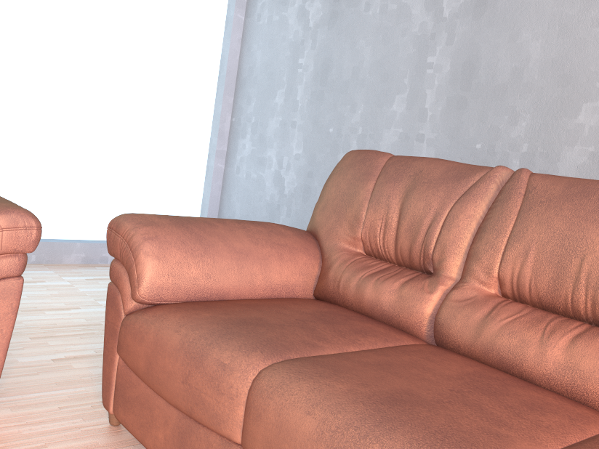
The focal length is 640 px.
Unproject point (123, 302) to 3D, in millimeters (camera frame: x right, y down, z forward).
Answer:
(-511, 228, 1888)

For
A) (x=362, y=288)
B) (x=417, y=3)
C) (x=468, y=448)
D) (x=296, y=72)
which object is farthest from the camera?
(x=296, y=72)

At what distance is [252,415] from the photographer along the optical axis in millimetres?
1373

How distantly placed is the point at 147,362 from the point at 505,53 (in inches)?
84.8

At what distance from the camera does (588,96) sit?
263 cm

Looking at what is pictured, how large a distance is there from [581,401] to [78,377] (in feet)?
5.54

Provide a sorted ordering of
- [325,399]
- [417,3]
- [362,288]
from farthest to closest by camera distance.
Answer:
[417,3]
[362,288]
[325,399]

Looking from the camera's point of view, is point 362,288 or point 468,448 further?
point 362,288

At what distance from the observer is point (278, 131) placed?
4.22m

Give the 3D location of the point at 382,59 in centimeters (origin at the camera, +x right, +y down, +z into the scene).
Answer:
(46, -90, 353)

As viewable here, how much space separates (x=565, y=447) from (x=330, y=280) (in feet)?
3.33

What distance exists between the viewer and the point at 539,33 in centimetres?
282

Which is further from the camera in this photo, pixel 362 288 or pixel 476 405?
pixel 362 288

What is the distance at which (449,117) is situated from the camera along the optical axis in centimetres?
317

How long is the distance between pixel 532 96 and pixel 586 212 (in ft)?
4.47

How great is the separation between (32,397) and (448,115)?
7.28ft

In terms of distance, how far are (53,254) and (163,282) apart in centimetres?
247

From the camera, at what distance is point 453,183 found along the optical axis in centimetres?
197

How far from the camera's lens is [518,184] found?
1817 mm

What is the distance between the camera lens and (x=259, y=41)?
14.5ft

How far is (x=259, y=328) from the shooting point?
164cm

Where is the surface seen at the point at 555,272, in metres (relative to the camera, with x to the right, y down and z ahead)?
(0.65, 0.12, 1.61)

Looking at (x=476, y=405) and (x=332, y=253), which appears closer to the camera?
(x=476, y=405)
